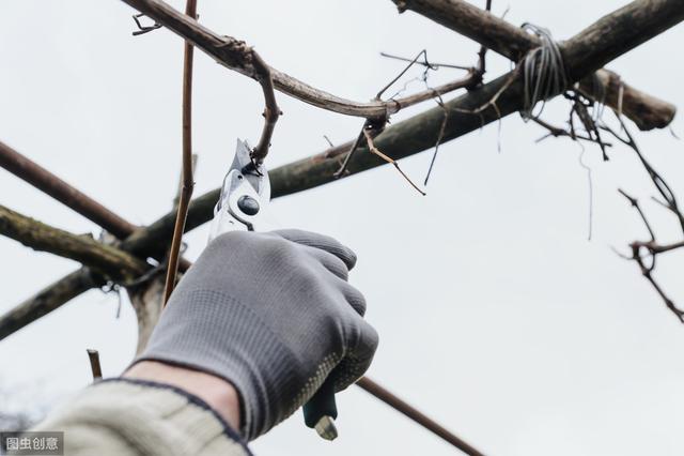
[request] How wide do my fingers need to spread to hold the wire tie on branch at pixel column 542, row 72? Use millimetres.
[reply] 36 mm
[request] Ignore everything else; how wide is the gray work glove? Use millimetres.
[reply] 106 mm
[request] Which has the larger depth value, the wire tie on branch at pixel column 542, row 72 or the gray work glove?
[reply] the wire tie on branch
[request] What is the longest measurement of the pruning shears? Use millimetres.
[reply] 207 mm
